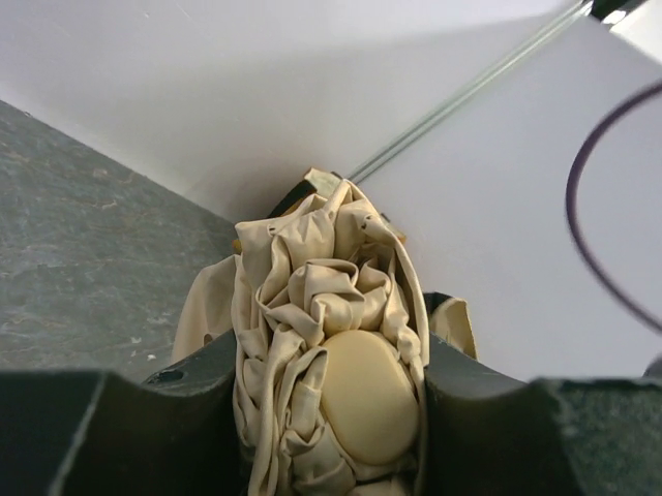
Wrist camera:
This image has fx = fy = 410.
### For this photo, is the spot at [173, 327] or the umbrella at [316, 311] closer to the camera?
The umbrella at [316, 311].

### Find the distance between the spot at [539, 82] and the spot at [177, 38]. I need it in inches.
30.4 inches.

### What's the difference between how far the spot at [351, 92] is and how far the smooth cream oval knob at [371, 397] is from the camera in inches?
28.7 inches.

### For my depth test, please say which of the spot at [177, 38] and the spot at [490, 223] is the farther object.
The spot at [490, 223].

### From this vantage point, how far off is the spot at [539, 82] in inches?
35.9 inches.

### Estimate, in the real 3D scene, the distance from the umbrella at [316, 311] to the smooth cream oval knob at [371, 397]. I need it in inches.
0.8 inches.

